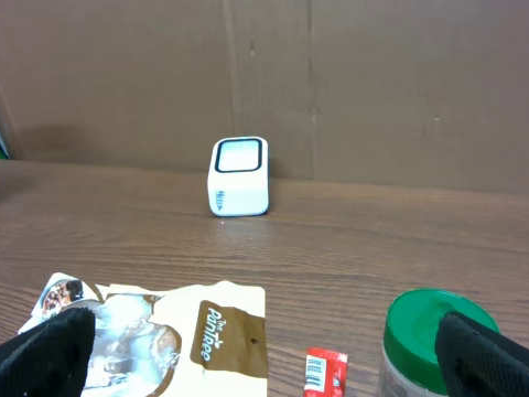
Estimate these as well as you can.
- In image terms, is the green-lidded jar at column 410, row 374 left of the end effector?
- No
- In image terms, is the white barcode sticker at column 315, row 374 left of the end effector?
- No
- how far till the fingertips are even with the white barcode sticker at column 315, row 374
(in centimetres)
- Approximately 13cm
- How much farther forward along the gripper's pointing direction is the green-lidded jar at column 410, row 374 than the fingertips (centimetres)?
- Approximately 7cm
